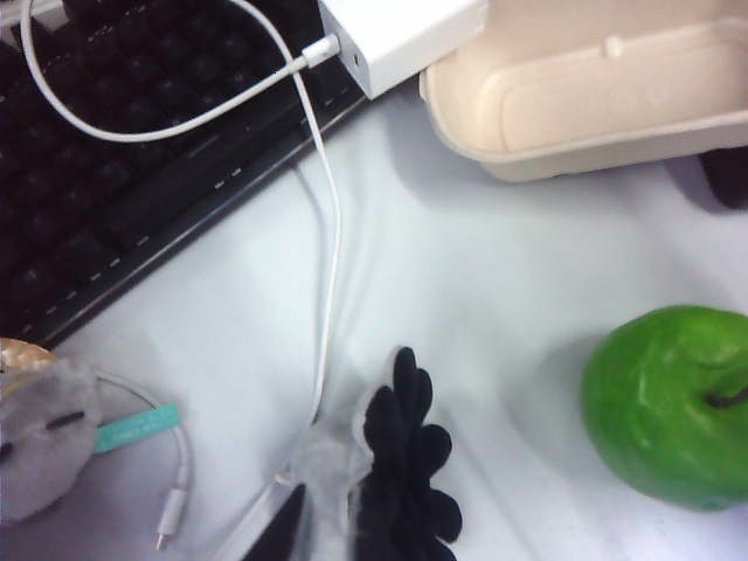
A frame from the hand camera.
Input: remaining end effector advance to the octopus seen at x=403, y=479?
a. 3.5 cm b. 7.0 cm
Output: b. 7.0 cm
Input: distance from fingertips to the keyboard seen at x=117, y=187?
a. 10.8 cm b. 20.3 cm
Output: b. 20.3 cm
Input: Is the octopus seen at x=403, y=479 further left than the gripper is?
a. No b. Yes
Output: a. No
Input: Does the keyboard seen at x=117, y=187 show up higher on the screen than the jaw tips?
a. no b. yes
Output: b. yes
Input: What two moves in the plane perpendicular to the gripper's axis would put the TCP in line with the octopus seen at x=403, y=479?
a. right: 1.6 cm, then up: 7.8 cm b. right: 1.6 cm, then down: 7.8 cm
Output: b. right: 1.6 cm, then down: 7.8 cm
